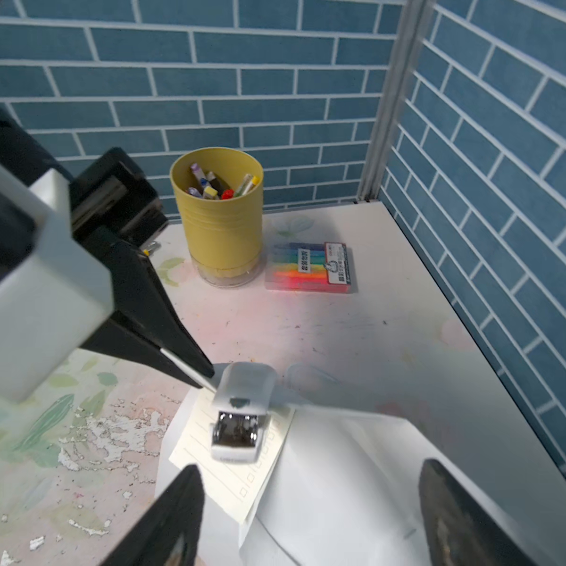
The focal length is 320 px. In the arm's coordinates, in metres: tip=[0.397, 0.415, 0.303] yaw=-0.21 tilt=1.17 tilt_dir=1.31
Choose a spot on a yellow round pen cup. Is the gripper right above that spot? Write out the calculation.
Yellow round pen cup: pixel (221, 225)
Spot straight below the gripper: (265, 551)
Offset right in the picture: about -0.090 m
Offset up in the picture: about 0.305 m
Picture right, in the arm's axes = (cos(yaw), sin(yaw)) = (cos(-0.21), sin(-0.21)) = (0.978, -0.208)
Picture up, in the arm's axes = (-sin(yaw), cos(yaw)) = (0.208, 0.978)
Move = offset right * picture right + offset up * picture up = -0.090 * (0.978, -0.208) + 0.305 * (0.208, 0.978) = (-0.025, 0.317) m
Goal = tip + move = (0.397, 0.415) + (-0.025, 0.317) = (0.372, 0.732) m
Distance to move = sqrt((-0.025)^2 + 0.317^2) = 0.318 m
Lined up (within 0.02 m)? 0.318 >= 0.02, so no
